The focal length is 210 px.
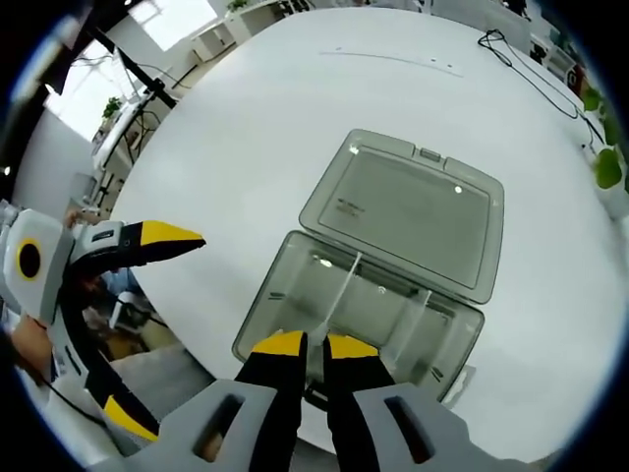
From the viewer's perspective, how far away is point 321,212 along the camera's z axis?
0.551 ft

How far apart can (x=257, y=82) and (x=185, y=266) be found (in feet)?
1.227

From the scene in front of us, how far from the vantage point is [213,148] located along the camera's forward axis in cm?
28.7

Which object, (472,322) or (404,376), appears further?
(404,376)

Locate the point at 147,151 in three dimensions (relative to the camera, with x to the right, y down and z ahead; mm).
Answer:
(-466, -248, 401)

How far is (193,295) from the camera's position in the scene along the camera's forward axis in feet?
0.728

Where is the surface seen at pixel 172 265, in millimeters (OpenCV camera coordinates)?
(-204, 36, 246)

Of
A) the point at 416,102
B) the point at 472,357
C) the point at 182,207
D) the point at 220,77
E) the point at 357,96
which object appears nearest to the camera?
the point at 472,357

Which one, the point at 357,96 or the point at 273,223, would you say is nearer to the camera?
the point at 273,223

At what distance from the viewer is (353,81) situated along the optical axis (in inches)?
9.85

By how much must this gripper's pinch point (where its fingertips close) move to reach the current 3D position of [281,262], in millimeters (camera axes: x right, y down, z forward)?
(-29, -46, 29)

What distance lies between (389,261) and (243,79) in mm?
487

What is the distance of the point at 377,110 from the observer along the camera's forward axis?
0.221m

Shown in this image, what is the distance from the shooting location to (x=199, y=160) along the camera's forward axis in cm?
29.1

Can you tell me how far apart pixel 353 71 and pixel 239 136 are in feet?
0.719

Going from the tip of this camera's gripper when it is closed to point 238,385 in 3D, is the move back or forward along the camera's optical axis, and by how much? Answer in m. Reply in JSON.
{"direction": "back", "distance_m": 0.072}

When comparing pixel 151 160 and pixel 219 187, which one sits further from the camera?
pixel 151 160

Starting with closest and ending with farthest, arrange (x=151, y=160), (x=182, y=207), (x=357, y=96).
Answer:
1. (x=357, y=96)
2. (x=182, y=207)
3. (x=151, y=160)

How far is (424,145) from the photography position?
7.57 inches

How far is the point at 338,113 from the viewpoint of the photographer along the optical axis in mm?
236

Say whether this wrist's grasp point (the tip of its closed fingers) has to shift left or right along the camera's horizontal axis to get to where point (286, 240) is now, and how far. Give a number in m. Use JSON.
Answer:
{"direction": "left", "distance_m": 0.025}

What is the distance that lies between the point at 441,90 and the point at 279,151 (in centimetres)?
26.2

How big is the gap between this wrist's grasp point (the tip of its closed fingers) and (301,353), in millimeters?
44

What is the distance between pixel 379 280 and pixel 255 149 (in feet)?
0.741

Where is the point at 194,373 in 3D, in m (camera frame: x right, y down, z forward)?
(-0.150, 0.165, 0.188)

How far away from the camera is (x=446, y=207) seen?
15.0cm

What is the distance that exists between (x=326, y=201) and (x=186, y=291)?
21.0cm
